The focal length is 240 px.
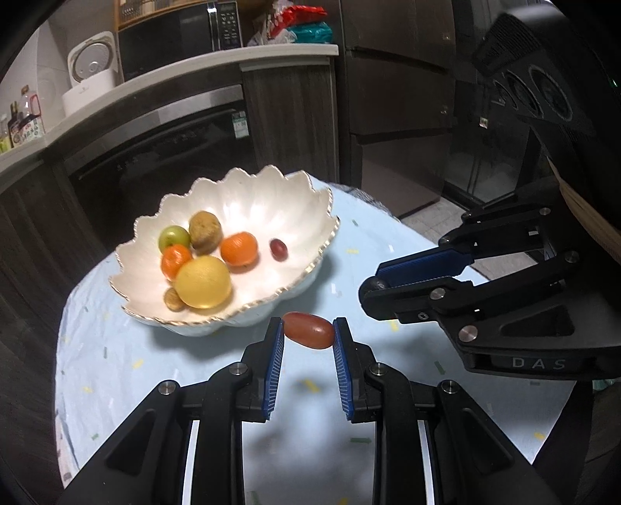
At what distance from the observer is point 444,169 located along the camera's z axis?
1.116 metres

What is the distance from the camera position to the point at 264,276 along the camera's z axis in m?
0.275

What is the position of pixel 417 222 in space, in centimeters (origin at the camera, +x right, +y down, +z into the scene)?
(57.7, -22.0, 115.2)

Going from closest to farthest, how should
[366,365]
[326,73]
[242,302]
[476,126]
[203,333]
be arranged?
[366,365], [203,333], [242,302], [326,73], [476,126]

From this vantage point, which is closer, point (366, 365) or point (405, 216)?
point (366, 365)

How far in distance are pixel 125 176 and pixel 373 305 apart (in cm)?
74.7

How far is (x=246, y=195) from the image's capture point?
1.212 ft

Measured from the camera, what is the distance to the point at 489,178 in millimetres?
1031

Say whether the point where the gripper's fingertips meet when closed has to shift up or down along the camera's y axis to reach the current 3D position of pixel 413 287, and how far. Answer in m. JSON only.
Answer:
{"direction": "up", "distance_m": 0.024}

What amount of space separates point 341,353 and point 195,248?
10.59 inches

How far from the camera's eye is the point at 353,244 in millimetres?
308

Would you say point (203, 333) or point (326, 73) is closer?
point (203, 333)

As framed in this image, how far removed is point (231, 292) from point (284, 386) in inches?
4.84

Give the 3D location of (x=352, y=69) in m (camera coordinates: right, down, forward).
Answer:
(0.150, -0.652, 0.596)

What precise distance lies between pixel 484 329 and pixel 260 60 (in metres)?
0.801

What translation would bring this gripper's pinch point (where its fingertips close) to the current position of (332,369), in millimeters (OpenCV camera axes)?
(22, 58, 64)

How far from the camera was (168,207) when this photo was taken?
12.80 inches

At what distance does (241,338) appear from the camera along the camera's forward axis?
22.5cm

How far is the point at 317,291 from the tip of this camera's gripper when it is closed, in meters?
0.131

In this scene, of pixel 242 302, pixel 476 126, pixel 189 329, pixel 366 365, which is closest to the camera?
pixel 366 365

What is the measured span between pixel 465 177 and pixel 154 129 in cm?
157.2

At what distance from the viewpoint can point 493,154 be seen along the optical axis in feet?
3.018

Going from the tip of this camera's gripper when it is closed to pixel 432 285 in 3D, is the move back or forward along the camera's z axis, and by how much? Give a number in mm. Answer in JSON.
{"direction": "back", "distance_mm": 34}

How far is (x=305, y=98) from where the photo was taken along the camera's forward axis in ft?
2.189

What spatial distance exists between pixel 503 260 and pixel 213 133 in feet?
4.512

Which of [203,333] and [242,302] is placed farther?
[242,302]

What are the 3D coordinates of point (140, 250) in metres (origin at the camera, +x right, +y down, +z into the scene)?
(-0.233, -0.019, 0.273)
